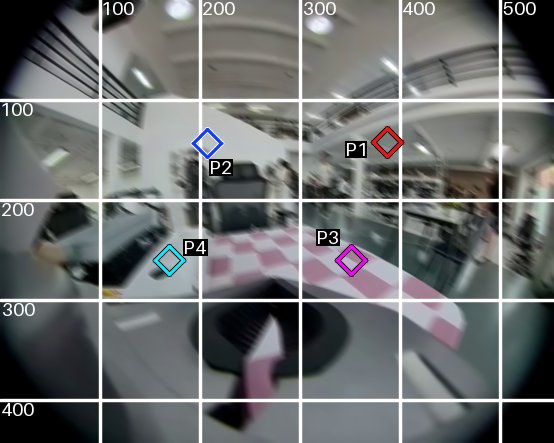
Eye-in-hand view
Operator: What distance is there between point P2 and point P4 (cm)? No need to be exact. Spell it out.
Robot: Three hundred forty-nine centimetres.
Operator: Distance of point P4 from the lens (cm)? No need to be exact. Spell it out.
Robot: Sixteen centimetres.
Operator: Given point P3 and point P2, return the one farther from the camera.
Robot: Point P2.
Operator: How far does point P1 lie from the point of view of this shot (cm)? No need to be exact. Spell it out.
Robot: Three hundred sixteen centimetres.
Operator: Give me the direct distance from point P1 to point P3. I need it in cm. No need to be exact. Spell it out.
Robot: Five hundred fourteen centimetres.
